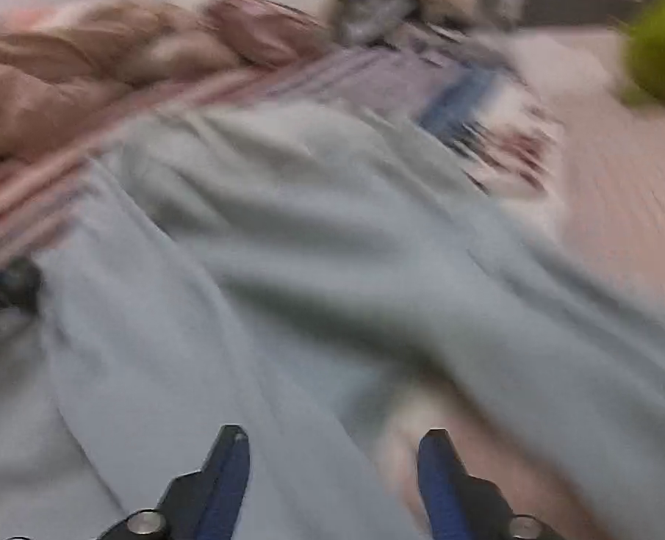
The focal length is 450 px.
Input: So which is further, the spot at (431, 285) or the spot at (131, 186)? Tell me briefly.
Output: Looks like the spot at (131, 186).
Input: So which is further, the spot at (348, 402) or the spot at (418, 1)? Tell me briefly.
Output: Looks like the spot at (418, 1).
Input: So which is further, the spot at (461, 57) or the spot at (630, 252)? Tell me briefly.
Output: Looks like the spot at (461, 57).
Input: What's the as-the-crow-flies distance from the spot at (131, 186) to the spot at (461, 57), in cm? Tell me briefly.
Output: ~98.8 cm
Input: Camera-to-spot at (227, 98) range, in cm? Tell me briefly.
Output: Approximately 84.0 cm.
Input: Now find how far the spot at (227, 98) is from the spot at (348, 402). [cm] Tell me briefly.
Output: Around 77.6 cm.
